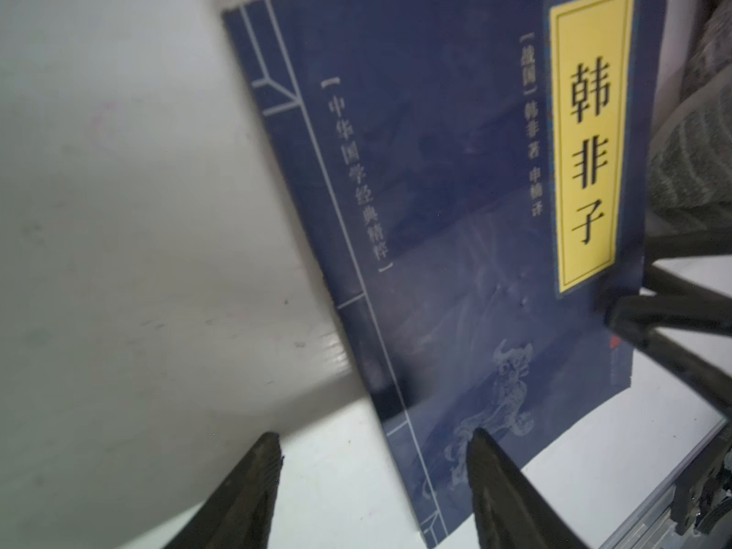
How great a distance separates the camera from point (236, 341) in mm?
87

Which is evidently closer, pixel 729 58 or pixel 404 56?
pixel 404 56

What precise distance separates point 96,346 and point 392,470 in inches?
4.20

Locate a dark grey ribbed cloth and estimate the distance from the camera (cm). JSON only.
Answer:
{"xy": [725, 142], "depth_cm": 14.4}

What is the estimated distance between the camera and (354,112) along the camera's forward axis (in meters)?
0.077

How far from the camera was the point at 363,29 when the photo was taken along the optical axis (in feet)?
0.238

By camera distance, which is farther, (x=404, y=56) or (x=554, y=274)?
(x=554, y=274)

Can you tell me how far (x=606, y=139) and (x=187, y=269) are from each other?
0.468 ft

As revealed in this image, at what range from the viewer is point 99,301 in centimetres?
7.2

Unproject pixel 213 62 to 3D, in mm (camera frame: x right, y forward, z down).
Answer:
(-33, 68, -44)

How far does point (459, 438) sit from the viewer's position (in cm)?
13.1

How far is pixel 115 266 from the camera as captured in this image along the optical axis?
7.1 cm

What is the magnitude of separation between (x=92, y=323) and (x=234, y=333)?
0.030 meters

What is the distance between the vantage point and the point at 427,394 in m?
0.117

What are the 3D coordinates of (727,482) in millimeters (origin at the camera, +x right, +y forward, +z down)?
(372, 305, 200)

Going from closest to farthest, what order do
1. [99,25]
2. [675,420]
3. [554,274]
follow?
1. [99,25]
2. [554,274]
3. [675,420]

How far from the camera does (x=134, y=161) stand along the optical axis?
6.8cm

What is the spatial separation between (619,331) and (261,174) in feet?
0.522
